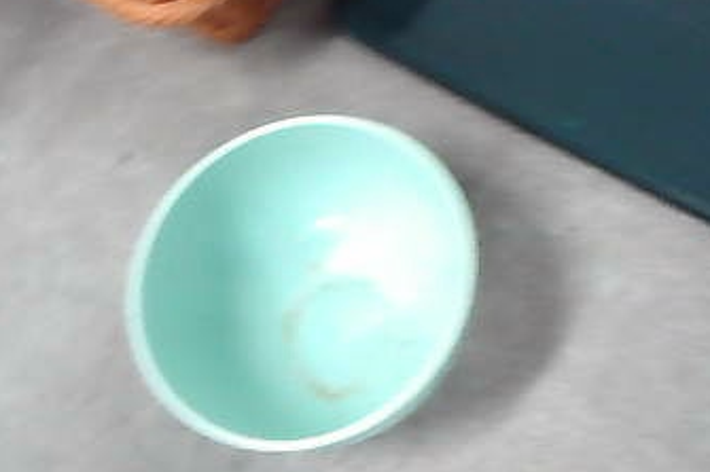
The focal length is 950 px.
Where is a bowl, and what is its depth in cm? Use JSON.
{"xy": [304, 274], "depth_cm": 37.0}
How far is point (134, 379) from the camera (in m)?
0.386
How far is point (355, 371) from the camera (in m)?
0.357
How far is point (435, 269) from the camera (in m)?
0.350
